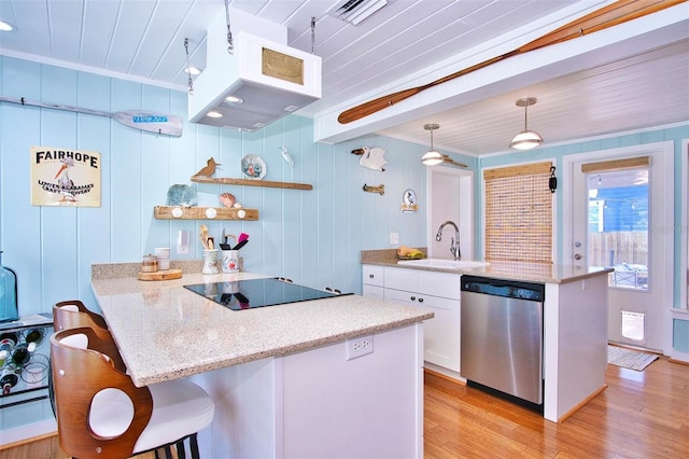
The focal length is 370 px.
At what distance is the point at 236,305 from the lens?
147 cm

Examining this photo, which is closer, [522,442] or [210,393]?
[210,393]

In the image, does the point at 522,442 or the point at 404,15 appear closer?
the point at 404,15

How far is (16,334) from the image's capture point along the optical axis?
199 cm

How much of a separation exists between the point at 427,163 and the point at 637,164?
211 cm

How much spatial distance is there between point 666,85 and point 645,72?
1.25ft

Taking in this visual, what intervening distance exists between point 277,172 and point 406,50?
1.40 meters

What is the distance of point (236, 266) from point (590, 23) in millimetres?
2292

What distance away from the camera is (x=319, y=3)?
5.33ft

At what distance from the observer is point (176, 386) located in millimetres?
1322

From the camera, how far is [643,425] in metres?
2.26

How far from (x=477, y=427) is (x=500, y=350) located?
0.54 m

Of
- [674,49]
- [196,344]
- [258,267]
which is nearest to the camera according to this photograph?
[196,344]

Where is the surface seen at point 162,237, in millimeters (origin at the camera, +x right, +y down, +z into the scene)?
(-1212, 54, 2482)

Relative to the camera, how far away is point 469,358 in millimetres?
2754

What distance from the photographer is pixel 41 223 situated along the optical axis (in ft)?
6.95

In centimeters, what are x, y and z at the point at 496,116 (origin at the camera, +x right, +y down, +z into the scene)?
(130, -96, 320)

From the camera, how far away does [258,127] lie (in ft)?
7.11

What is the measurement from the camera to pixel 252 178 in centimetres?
285

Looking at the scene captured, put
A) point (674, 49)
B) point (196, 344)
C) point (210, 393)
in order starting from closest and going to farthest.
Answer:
point (196, 344) → point (210, 393) → point (674, 49)

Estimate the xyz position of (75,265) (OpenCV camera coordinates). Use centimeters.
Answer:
(-159, 21, 221)

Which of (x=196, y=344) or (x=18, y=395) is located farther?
(x=18, y=395)

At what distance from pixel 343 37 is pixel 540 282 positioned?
5.93 ft
